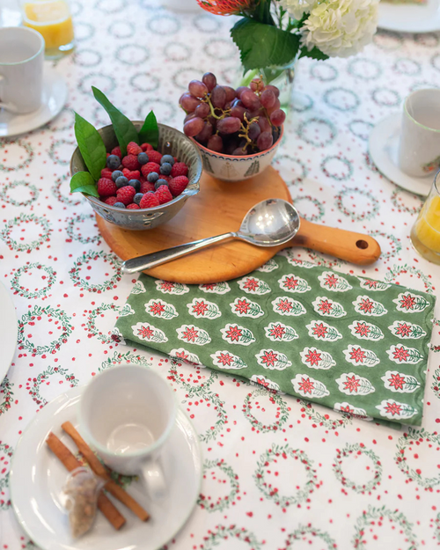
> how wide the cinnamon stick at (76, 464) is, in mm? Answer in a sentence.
The real width of the cinnamon stick at (76, 464) is roughly 14 millimeters.
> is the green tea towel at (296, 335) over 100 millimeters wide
Yep
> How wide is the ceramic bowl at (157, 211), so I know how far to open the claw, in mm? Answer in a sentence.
Side to side, the width of the ceramic bowl at (157, 211) is about 154 millimeters.
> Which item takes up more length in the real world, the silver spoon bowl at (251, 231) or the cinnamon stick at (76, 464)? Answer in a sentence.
Comparing the real dimensions of the silver spoon bowl at (251, 231) and the cinnamon stick at (76, 464), the bigger is the silver spoon bowl.
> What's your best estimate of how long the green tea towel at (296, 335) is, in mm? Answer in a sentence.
From one end to the other, the green tea towel at (296, 335) is roughly 380 millimeters.
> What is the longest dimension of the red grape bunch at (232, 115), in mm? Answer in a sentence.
The longest measurement of the red grape bunch at (232, 115) is around 138 millimeters.
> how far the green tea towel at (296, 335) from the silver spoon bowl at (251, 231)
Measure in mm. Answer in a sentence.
The vector from the green tea towel at (296, 335) to the silver spoon bowl at (251, 231) has a length of 170 millimeters.
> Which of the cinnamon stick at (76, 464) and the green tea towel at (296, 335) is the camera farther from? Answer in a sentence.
Of the cinnamon stick at (76, 464) and the green tea towel at (296, 335), the camera is farther from the green tea towel.
